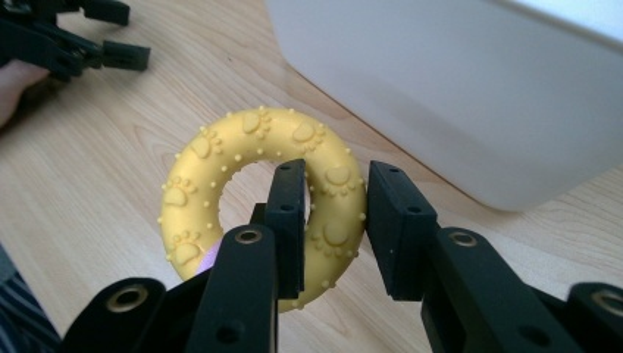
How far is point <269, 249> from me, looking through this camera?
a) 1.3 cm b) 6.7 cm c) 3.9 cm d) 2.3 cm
b
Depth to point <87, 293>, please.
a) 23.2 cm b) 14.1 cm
a
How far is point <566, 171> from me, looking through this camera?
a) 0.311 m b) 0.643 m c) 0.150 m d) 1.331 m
c
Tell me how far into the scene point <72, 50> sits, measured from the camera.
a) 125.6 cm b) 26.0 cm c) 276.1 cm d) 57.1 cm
b
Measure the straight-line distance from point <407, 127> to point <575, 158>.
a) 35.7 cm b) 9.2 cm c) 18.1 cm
b
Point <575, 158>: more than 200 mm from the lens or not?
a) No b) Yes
a
